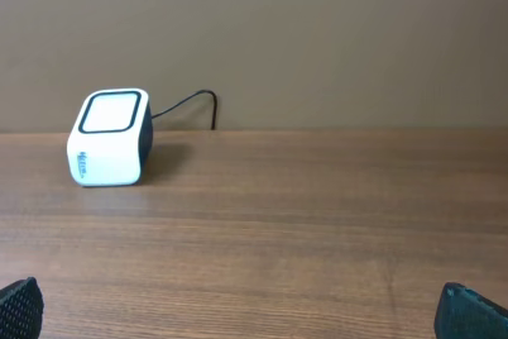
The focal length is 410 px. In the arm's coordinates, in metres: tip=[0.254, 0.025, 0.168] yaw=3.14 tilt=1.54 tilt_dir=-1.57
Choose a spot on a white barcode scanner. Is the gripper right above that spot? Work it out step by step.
White barcode scanner: at (109, 146)
Going straight down, the gripper lands: below the picture
Gap right in the picture ≈ -0.163 m
Gap up in the picture ≈ 0.366 m
Picture right, in the arm's axes = (cos(yaw), sin(yaw)) = (cos(3.14), sin(3.14)) = (-1.000, 0.002)
Picture up, in the arm's axes = (-sin(yaw), cos(yaw)) = (-0.002, -1.000)
Move = gap right * picture right + gap up * picture up = -0.163 * (-1.000, 0.002) + 0.366 * (-0.002, -1.000) = (0.162, -0.366) m
Goal = tip + move = (0.254, 0.025) + (0.162, -0.366) = (0.416, -0.341) m
Distance to move = sqrt(0.162^2 + (-0.366)^2) = 0.400 m
Lined up (within 0.02 m)? 0.400 >= 0.02, so no
